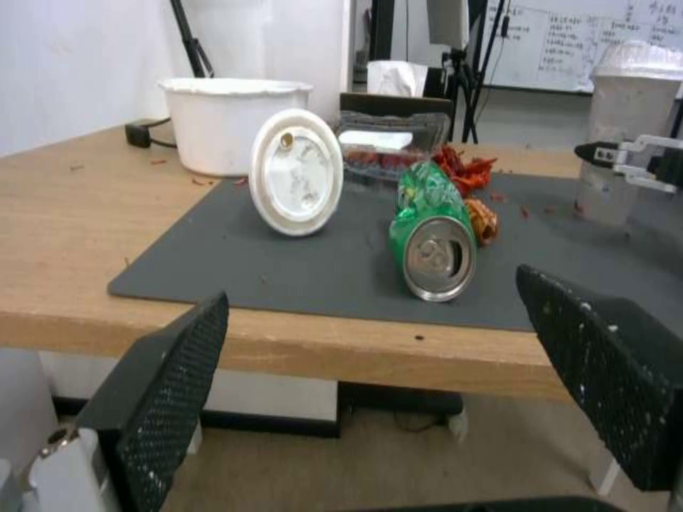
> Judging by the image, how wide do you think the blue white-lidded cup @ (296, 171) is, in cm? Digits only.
9.0
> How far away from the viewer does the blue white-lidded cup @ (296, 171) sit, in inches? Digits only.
12.8
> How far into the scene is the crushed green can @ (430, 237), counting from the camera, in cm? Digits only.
25.5
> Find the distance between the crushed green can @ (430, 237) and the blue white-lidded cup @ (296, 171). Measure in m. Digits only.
0.138
